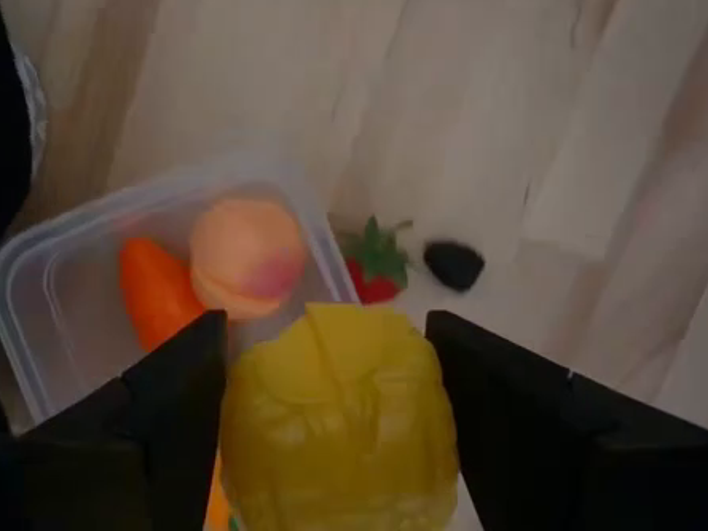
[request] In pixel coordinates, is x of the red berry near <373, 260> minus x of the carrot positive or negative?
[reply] Positive
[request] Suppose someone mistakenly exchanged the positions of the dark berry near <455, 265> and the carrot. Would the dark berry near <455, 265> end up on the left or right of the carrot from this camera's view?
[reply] Left
